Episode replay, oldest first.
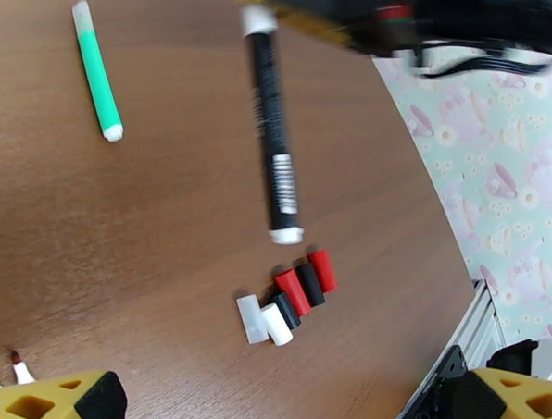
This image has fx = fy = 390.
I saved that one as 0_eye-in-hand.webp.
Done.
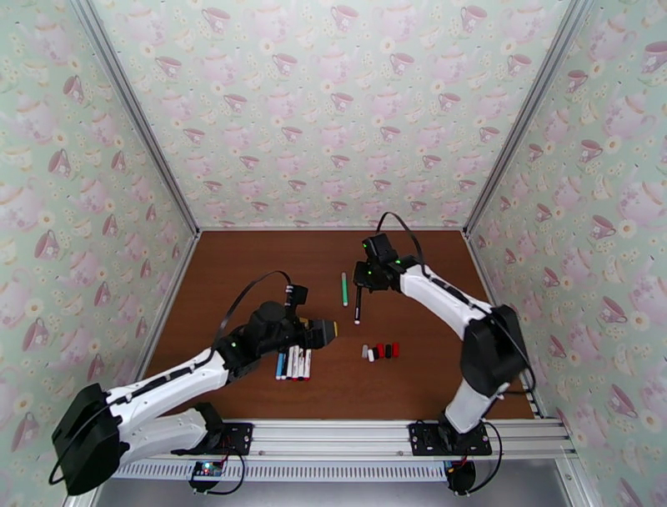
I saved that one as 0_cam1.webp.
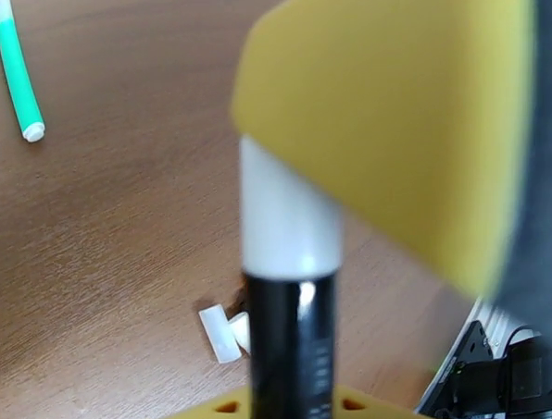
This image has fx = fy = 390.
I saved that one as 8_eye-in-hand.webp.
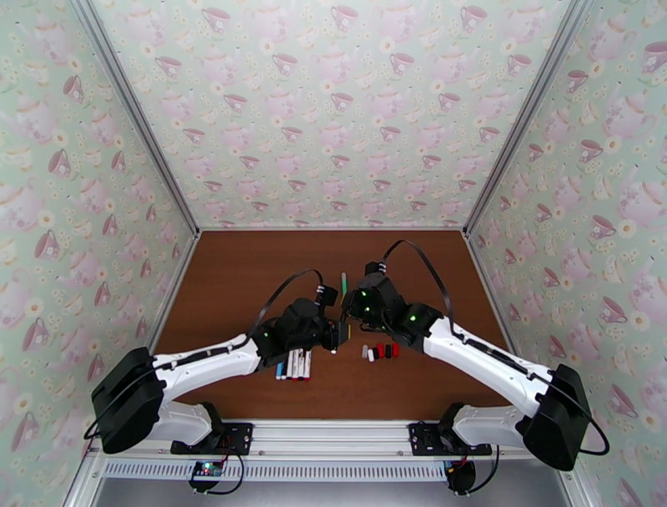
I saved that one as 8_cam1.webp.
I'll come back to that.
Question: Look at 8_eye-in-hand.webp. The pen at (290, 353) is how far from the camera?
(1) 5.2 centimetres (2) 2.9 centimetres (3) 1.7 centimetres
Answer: (1)

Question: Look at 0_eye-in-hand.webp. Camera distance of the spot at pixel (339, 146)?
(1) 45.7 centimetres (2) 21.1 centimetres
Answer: (1)

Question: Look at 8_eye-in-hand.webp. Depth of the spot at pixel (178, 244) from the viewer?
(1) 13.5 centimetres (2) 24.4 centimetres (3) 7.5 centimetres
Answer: (2)

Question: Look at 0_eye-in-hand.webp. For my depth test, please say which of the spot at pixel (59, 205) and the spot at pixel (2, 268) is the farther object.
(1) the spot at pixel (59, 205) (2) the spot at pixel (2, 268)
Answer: (1)

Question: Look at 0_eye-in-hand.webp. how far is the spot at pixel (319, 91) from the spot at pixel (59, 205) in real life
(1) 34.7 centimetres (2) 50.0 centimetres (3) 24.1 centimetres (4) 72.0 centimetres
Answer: (1)

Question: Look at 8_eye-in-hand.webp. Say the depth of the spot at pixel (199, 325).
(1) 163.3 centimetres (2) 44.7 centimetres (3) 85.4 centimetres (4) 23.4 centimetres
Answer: (4)

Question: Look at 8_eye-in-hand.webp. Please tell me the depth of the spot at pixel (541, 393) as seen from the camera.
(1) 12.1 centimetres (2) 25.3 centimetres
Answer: (2)

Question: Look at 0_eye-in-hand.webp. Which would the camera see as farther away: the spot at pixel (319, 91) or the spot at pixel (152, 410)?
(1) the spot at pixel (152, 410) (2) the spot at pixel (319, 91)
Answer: (2)

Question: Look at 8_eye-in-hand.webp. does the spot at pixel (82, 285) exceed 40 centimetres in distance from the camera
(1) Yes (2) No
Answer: (2)

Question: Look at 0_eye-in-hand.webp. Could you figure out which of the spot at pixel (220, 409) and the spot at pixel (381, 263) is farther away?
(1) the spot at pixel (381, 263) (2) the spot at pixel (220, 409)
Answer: (1)

